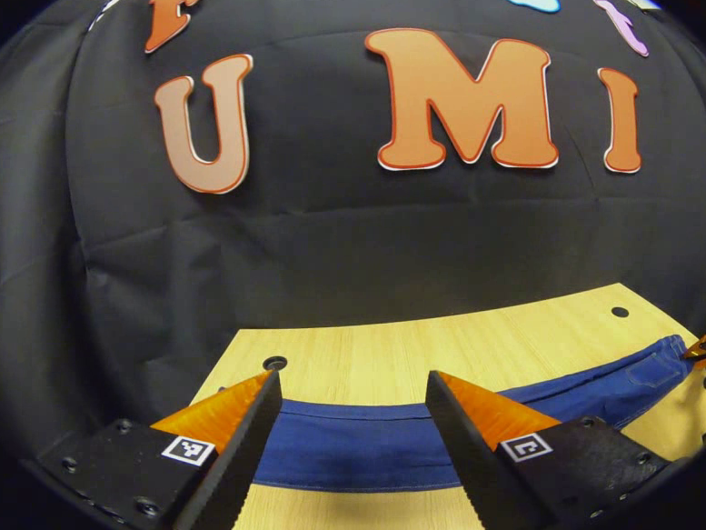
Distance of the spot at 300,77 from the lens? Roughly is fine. 16 inches
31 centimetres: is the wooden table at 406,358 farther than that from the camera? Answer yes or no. yes
